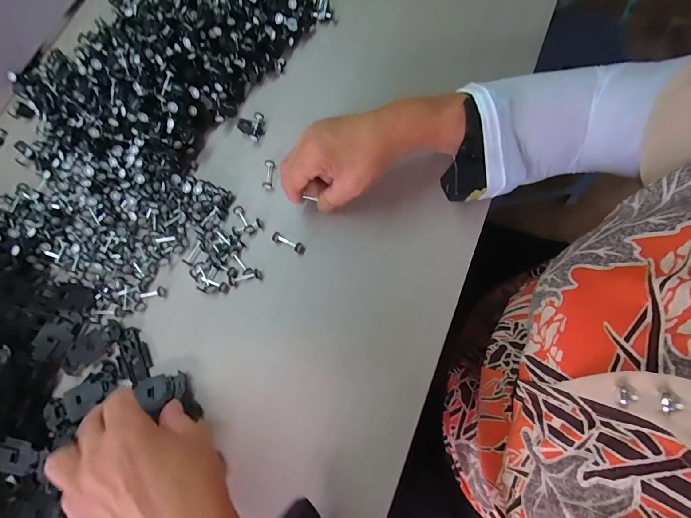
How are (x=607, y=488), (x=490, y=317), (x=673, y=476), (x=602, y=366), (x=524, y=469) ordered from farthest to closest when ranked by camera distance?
(x=490, y=317)
(x=524, y=469)
(x=602, y=366)
(x=607, y=488)
(x=673, y=476)

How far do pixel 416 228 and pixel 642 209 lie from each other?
176 mm

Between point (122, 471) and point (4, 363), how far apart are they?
227mm

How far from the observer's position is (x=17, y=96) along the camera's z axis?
454mm

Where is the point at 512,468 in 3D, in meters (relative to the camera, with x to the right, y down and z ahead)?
(0.121, 0.152, 0.257)

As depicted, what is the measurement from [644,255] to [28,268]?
0.546 m

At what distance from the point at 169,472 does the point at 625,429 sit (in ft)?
0.875

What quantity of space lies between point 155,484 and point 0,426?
228 millimetres

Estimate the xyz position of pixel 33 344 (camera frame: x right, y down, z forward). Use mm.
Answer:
(-300, 82, 341)

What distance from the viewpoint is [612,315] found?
219 millimetres

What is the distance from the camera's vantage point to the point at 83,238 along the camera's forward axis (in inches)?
14.97

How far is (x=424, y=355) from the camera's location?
1.234 feet

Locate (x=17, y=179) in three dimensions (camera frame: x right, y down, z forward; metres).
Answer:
(-0.392, -0.095, 0.424)

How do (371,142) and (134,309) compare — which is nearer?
(371,142)

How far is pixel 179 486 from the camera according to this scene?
8.49 inches

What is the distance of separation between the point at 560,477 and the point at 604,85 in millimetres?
321

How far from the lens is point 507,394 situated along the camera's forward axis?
1.082ft

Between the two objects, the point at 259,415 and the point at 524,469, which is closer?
the point at 524,469

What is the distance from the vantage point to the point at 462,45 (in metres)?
0.571

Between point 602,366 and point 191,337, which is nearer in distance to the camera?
point 602,366

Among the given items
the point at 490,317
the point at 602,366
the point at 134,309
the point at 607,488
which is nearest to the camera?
the point at 607,488

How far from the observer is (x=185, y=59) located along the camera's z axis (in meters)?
0.394

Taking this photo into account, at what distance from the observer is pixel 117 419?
0.232 meters
